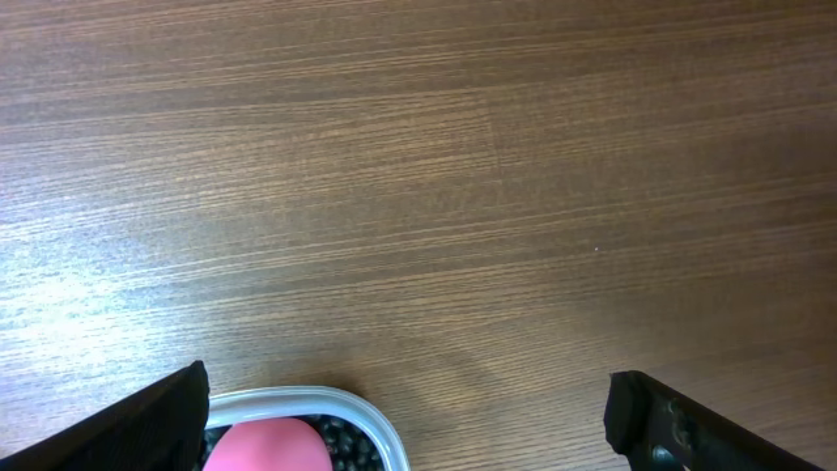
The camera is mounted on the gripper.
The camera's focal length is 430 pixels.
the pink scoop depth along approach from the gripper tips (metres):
0.07
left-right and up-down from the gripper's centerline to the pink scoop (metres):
0.07 left; 0.10 down
